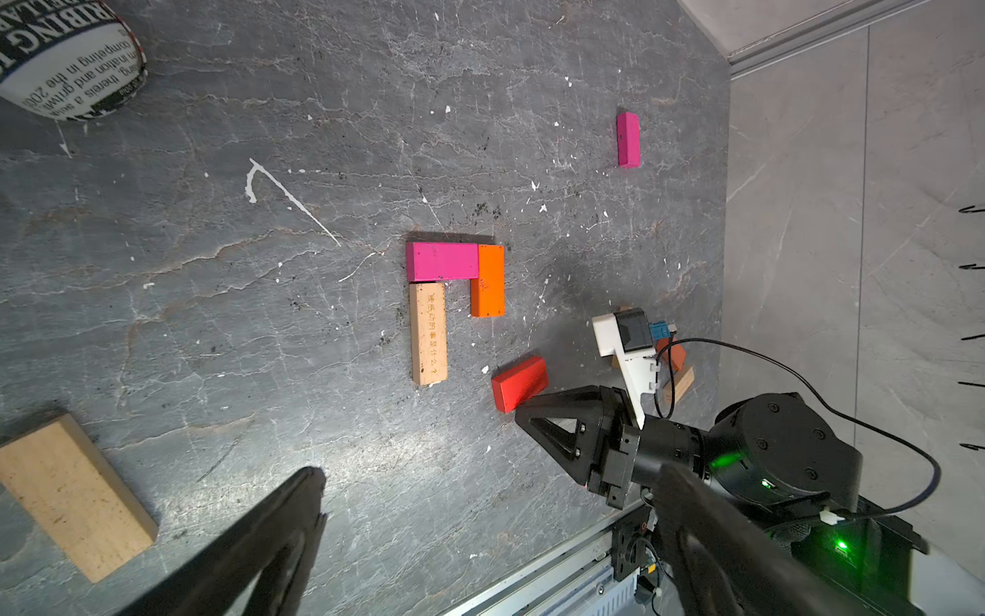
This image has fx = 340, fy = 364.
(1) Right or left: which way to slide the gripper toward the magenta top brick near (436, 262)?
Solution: Left for the magenta top brick near (436, 262).
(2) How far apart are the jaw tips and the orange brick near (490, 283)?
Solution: Estimated at 22.0 centimetres.
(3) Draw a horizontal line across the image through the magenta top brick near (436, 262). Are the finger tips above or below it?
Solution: In the image, the finger tips are below the magenta top brick near (436, 262).
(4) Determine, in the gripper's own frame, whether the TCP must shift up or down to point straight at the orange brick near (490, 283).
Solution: Move the gripper down.
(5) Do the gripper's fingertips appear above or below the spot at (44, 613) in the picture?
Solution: In the picture, the gripper's fingertips are above the spot at (44, 613).
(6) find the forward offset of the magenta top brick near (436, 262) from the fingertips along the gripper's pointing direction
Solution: Approx. 19.3 centimetres.
